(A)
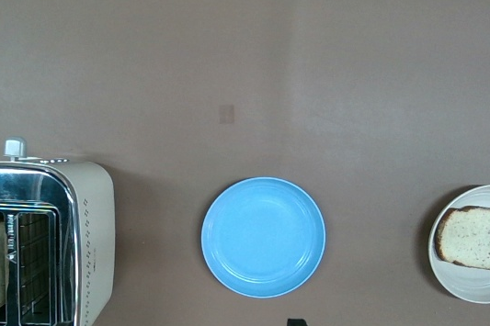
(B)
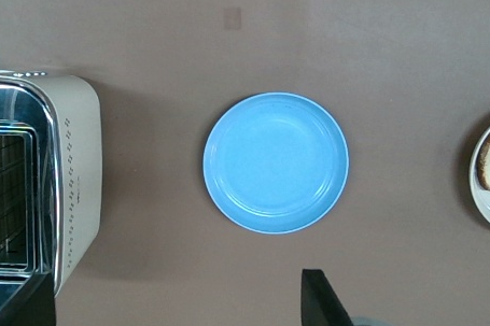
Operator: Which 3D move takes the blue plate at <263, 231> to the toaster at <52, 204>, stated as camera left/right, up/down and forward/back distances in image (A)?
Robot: 26.7 centimetres left; 5.1 centimetres up; 18.6 centimetres back
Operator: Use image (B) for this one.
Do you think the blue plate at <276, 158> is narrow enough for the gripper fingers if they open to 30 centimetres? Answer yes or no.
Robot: yes
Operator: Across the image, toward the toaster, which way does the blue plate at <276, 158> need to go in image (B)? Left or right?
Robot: left
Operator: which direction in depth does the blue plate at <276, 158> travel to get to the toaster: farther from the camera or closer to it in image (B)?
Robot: closer
